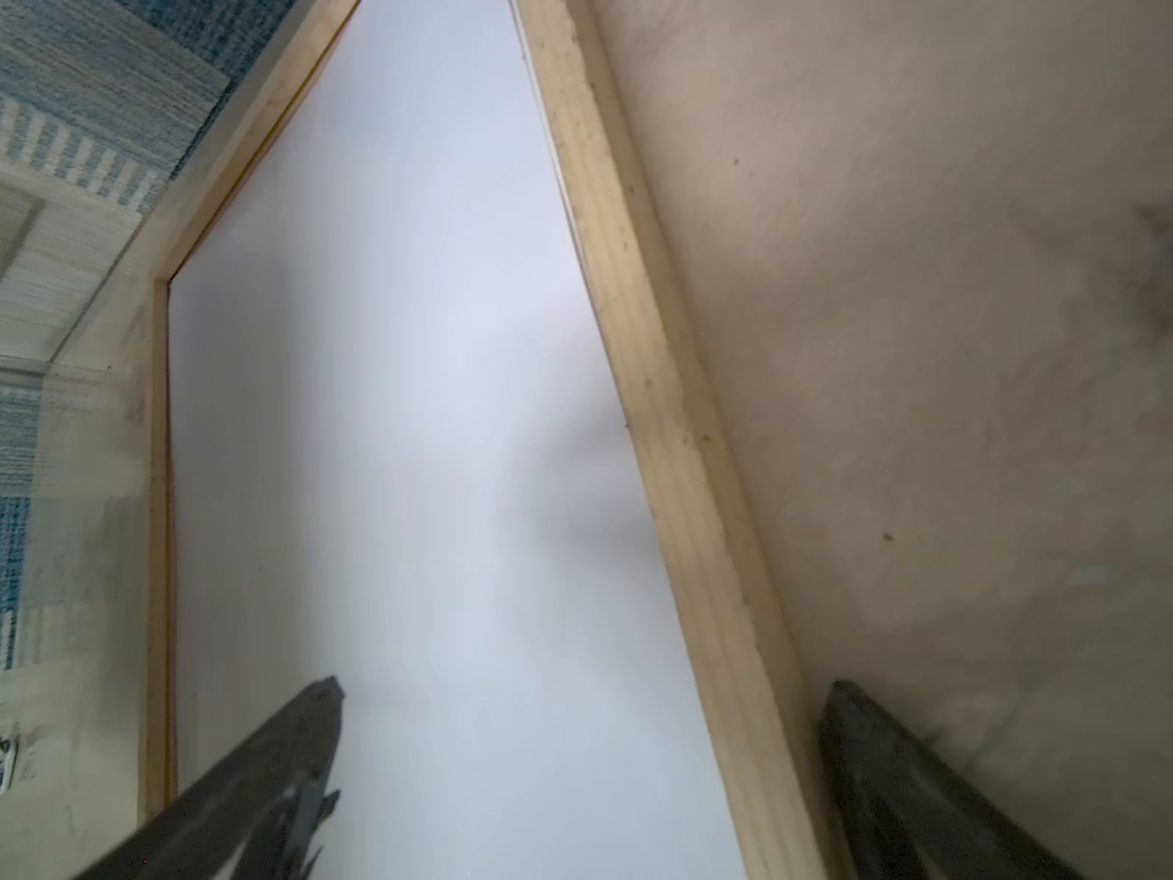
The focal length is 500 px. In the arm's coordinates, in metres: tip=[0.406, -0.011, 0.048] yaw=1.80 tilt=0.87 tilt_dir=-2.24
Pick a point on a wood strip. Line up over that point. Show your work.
Wood strip: at (752, 688)
Spot straight below the gripper: (640, 683)
Gap right in the image ≈ 0.030 m
Gap up in the image ≈ 0.006 m
Image right, in the arm's axes = (cos(yaw), sin(yaw)) = (cos(1.80), sin(1.80)) = (-0.227, 0.974)
Image up, in the arm's axes = (-sin(yaw), cos(yaw)) = (-0.974, -0.227)
Move = gap right * image right + gap up * image up = 0.030 * (-0.227, 0.974) + 0.006 * (-0.974, -0.227) = (-0.013, 0.028) m
New position = tip + move = (0.406, -0.011) + (-0.013, 0.028) = (0.393, 0.017) m
Distance to move = sqrt((-0.013)^2 + 0.028^2) = 0.031 m
Already lined up (within 0.02 m)? 0.031 >= 0.02, so no
